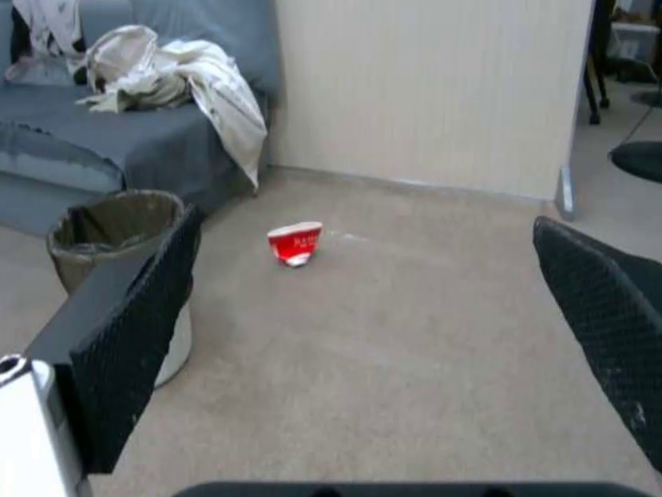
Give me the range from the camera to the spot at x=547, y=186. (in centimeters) around 141.4 centimeters
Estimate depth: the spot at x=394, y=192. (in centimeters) around 151.7 centimeters
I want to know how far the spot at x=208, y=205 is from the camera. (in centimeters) around 139.9 centimeters
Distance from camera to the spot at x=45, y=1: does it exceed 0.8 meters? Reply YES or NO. YES
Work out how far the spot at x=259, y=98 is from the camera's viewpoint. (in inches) around 62.2 inches
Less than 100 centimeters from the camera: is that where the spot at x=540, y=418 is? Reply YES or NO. YES
